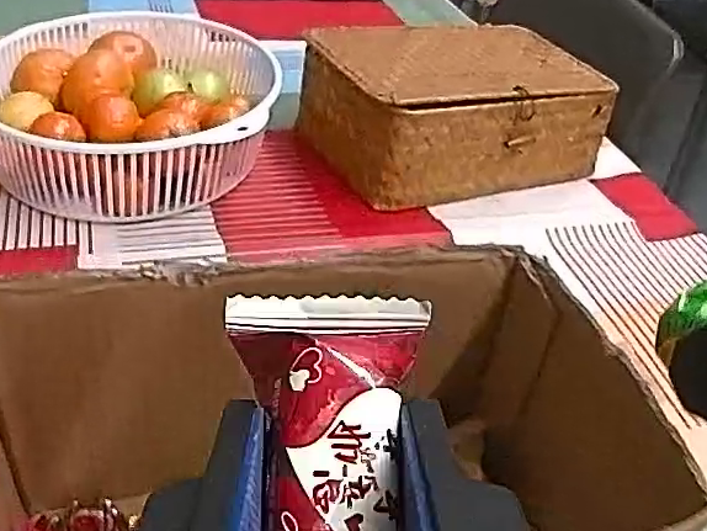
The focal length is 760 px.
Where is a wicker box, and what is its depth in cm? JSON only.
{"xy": [416, 112], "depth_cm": 53.7}
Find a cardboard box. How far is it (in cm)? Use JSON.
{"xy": [81, 385], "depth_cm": 28.4}
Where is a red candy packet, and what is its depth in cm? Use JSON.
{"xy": [328, 362], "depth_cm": 11.8}
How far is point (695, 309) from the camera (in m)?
0.13
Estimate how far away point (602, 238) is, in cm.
58.9
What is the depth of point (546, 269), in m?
0.30
